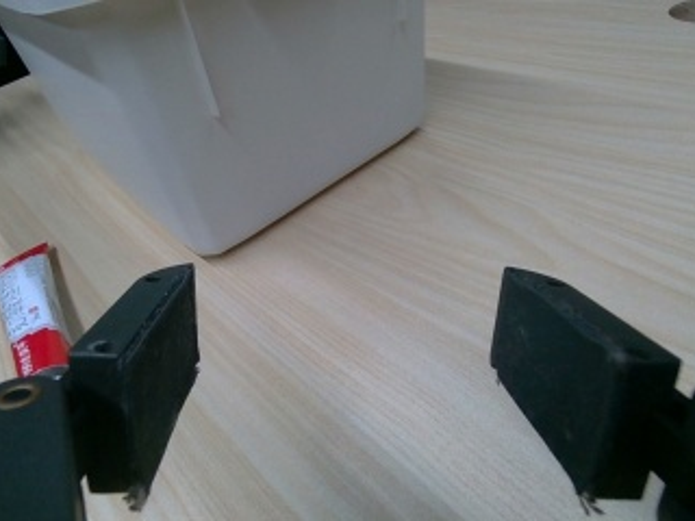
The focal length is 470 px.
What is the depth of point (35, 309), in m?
0.200
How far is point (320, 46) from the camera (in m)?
0.197
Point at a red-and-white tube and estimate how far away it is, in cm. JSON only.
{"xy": [20, 281], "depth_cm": 22.2}
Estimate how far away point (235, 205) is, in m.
0.209
